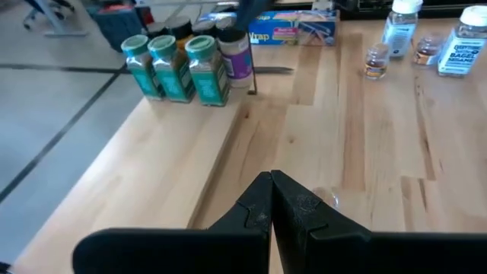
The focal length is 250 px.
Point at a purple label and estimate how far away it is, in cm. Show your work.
Position in the image: (237, 62)
Opposite edges: (236, 55), (241, 77)
Span in the image = √((241 − 236)² + (77 − 55)²) = 23 px
Real span ≈ 3.9 cm
Distance = focal length × real span ÷ span in the image = 250 × 3.9 ÷ 23 = 42.4 cm
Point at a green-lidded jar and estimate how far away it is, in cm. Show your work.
Position in the image: (170, 61)
Opposite edges: (160, 36), (185, 102)
Span in the image = √((185 − 160)² + (102 − 36)²) = 71 px
Real span ≈ 11.1 cm
Distance = focal length × real span ÷ span in the image = 250 × 11.1 ÷ 71 = 39.1 cm
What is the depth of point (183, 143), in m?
0.38
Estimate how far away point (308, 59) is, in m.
0.54
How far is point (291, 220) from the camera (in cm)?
7.2
